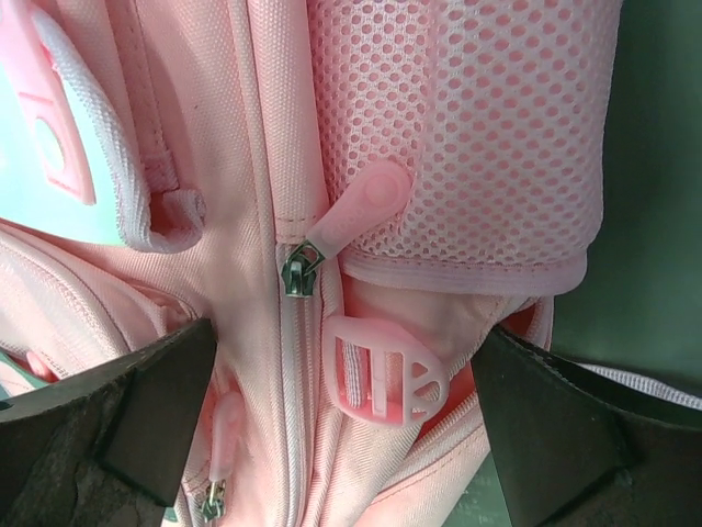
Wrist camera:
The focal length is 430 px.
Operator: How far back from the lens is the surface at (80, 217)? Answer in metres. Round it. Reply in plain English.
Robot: The range from the camera to the surface at (80, 217) is 0.12 metres.
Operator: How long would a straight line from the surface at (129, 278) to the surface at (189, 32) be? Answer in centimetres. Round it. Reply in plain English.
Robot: The actual distance between the surface at (129, 278) and the surface at (189, 32) is close to 8 centimetres.
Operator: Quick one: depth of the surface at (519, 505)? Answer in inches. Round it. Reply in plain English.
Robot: The surface at (519, 505) sits 4 inches from the camera.
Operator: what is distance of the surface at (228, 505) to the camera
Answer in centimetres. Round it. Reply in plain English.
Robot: Seen from the camera, the surface at (228, 505) lies at a depth of 17 centimetres.
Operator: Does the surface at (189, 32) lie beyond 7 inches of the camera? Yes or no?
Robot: No
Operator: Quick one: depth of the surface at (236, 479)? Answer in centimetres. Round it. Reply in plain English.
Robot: From the lens, the surface at (236, 479) is about 16 centimetres away.
